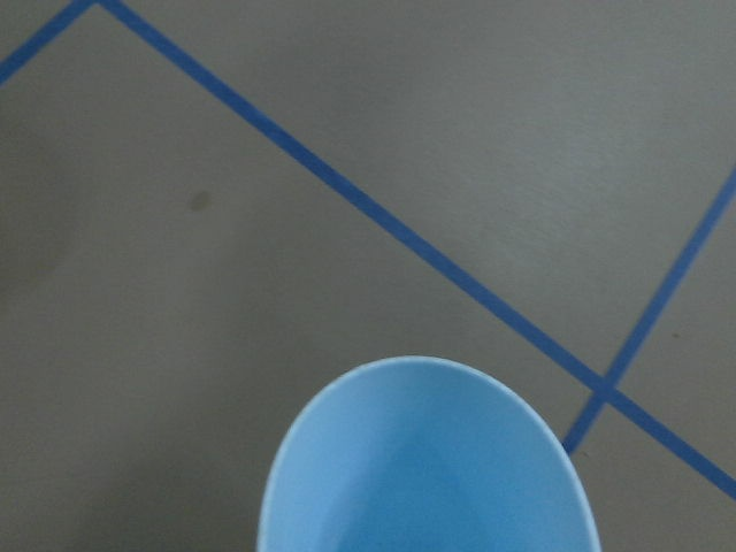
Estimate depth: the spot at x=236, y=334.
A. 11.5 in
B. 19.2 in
A.
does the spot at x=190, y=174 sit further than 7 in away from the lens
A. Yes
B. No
A.
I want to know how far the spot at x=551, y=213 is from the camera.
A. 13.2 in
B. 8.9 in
A.
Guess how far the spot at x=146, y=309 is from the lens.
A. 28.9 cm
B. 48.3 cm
A.
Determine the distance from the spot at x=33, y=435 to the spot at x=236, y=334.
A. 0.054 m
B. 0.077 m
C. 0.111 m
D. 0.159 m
C.
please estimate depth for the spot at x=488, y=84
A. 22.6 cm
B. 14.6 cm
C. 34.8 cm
C.
